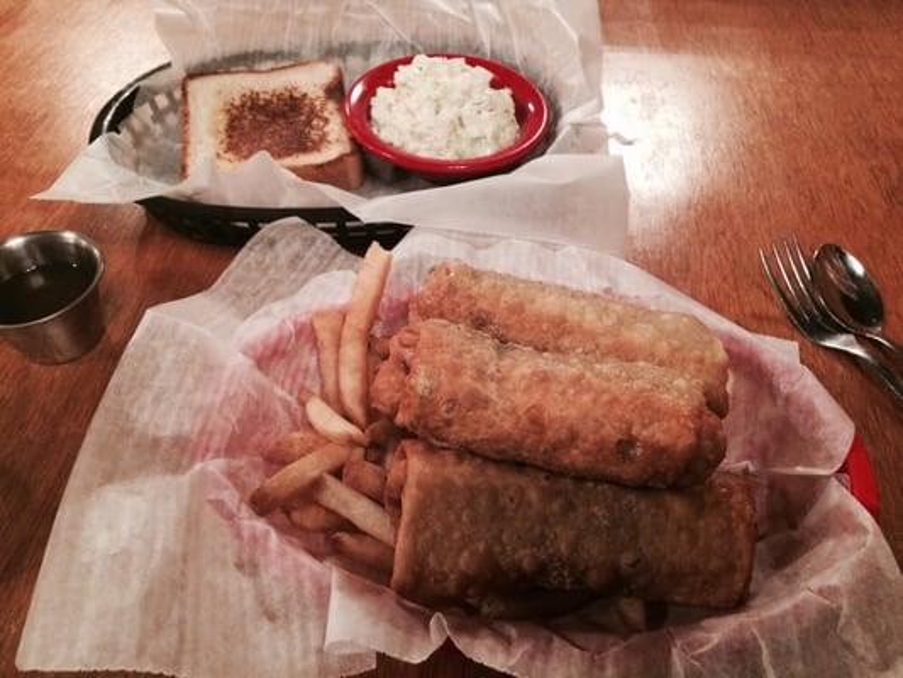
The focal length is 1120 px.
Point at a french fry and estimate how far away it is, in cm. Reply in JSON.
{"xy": [361, 333], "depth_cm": 42.8}
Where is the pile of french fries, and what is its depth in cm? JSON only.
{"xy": [341, 439], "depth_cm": 40.7}
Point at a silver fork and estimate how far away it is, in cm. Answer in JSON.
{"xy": [810, 311], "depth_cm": 49.4}
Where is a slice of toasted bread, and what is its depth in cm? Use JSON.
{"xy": [271, 121], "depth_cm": 58.2}
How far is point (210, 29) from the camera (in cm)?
61.4
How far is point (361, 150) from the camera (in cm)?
56.7
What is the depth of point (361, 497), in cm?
39.0
